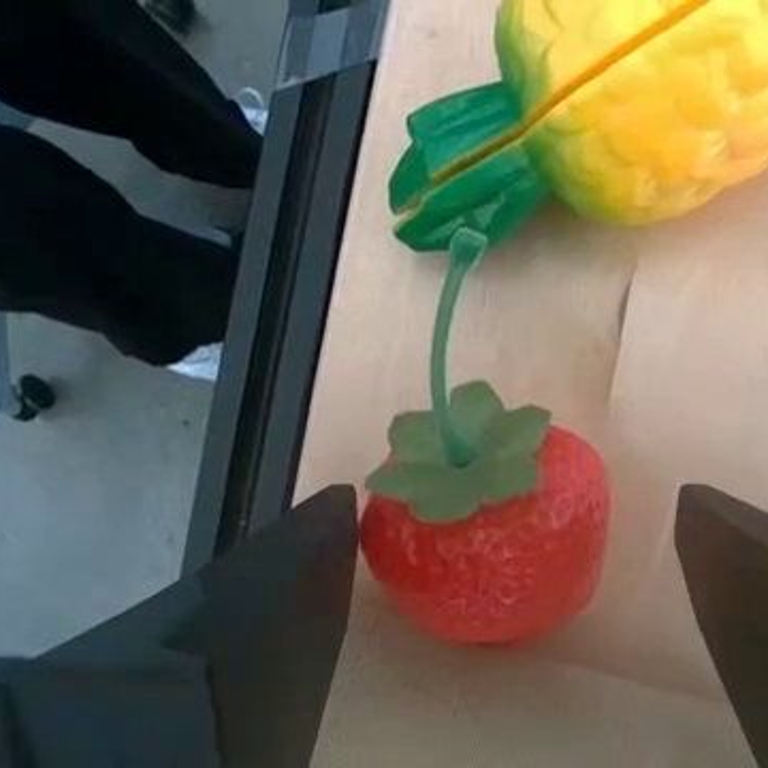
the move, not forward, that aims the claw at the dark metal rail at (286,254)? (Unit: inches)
1.8 inches to the left and 1.2 inches up
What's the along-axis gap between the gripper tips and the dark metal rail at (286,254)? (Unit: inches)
1.8 inches
